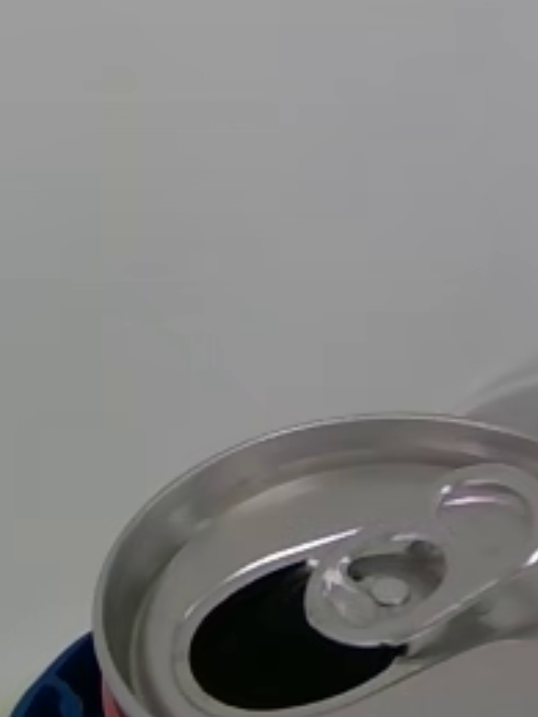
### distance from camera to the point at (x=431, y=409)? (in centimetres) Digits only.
51.3

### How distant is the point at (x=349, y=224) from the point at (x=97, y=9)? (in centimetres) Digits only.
14.1

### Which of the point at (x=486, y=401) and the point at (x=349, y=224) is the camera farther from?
point at (x=486, y=401)

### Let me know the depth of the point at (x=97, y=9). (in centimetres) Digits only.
33.2

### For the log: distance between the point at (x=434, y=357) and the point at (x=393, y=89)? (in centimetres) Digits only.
13.5

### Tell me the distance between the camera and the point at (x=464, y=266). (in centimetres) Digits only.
48.5

